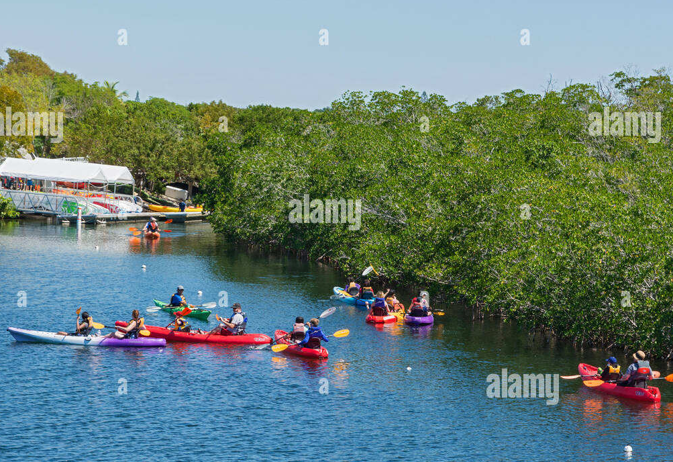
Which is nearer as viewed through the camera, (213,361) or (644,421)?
(644,421)

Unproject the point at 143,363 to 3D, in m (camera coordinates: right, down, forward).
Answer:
(-9.00, 6.17, 40.36)

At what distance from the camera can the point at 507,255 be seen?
152 ft

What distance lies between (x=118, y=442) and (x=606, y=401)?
1905 centimetres

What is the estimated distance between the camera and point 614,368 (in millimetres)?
35985

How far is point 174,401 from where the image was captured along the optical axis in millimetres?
34508

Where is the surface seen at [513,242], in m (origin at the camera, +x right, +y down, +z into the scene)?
(9.81, 0.65, 48.35)

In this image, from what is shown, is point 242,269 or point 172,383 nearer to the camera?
point 172,383

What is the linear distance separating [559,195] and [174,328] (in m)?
22.3

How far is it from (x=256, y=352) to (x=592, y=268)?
16541 mm

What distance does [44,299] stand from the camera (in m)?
55.5

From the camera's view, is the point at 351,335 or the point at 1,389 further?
the point at 351,335

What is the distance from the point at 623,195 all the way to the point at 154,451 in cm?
3225

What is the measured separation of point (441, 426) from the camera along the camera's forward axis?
105ft

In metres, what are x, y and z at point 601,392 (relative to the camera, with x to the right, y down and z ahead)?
(10.94, 6.66, 35.99)

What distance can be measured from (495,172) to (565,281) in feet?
49.0

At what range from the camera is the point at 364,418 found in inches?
1296

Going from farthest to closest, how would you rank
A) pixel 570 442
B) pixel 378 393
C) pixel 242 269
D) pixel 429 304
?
pixel 242 269 → pixel 429 304 → pixel 378 393 → pixel 570 442

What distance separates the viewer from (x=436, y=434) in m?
31.2

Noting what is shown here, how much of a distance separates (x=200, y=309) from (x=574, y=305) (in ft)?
71.1

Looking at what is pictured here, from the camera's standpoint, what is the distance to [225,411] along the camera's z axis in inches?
1313

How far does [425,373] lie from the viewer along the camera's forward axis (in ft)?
129

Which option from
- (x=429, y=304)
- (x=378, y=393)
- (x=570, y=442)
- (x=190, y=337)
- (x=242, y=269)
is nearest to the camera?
(x=570, y=442)
